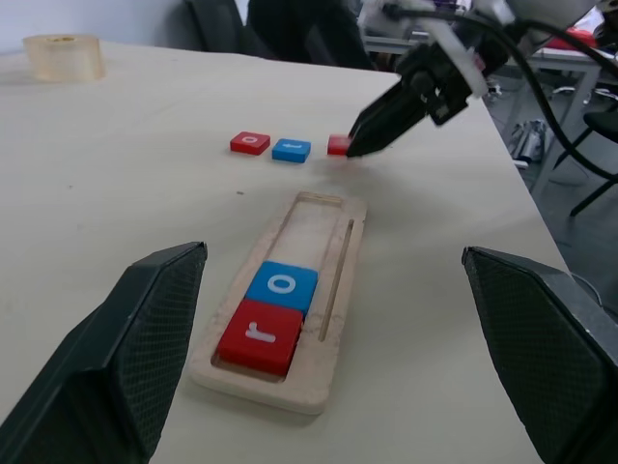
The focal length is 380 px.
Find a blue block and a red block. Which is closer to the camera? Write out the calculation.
Blue block: pixel (286, 285), depth ~ 20.2 cm
Red block: pixel (261, 335), depth ~ 17.3 cm
Compare the depths: 17.3 < 20.2
Closer: red block
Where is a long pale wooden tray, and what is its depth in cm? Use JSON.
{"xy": [301, 391], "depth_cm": 16.0}
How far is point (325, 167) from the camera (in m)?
0.36
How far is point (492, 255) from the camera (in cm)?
9.0
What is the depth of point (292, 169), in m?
0.35
